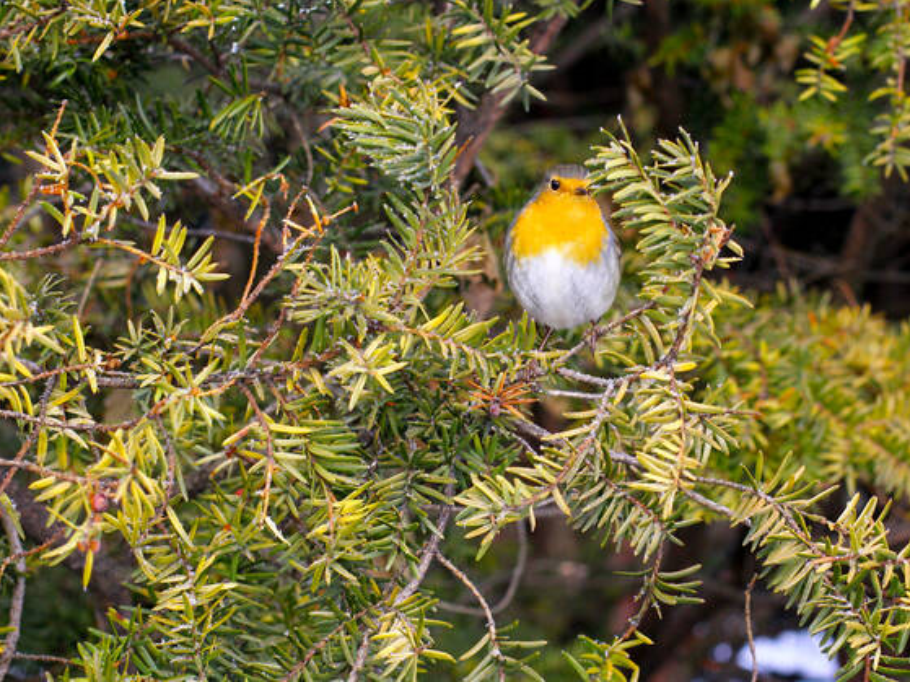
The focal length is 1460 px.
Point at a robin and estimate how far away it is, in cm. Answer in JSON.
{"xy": [564, 253], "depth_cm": 84.6}
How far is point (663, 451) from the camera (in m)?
0.70
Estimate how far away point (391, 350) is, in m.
0.69
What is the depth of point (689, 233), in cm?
69.8
